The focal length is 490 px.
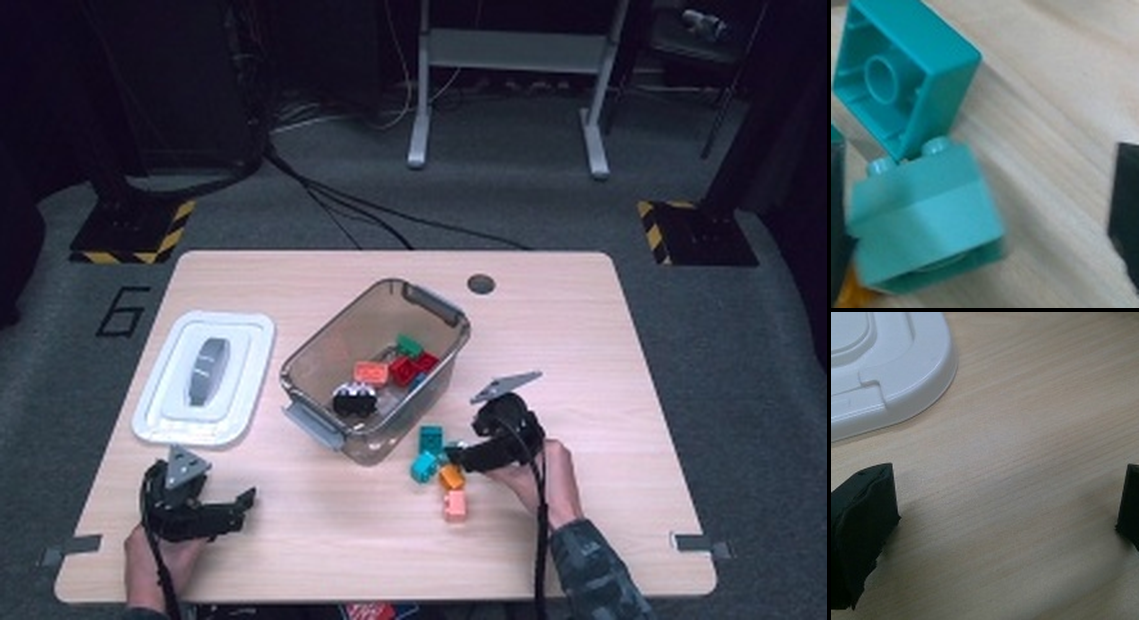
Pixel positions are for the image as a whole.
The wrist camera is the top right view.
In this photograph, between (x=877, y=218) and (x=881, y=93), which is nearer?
(x=877, y=218)

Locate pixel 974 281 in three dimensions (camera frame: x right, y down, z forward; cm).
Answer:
(-0.3, 3.4, 13.0)

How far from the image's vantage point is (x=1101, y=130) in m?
0.14

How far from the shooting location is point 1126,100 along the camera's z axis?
14.5cm

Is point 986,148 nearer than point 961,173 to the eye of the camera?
No

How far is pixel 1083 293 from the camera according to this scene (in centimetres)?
12.8

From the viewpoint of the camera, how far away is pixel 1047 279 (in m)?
0.13

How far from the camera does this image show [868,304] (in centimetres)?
13.0

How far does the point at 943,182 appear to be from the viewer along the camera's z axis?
0.11m

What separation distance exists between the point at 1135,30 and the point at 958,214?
8.6 cm

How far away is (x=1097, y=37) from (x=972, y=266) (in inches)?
3.07

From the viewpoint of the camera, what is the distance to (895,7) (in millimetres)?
124

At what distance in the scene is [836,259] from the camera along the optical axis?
8.9 centimetres

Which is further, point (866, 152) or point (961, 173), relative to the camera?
point (866, 152)

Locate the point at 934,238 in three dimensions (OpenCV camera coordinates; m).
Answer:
(-0.011, 0.018, 0.103)
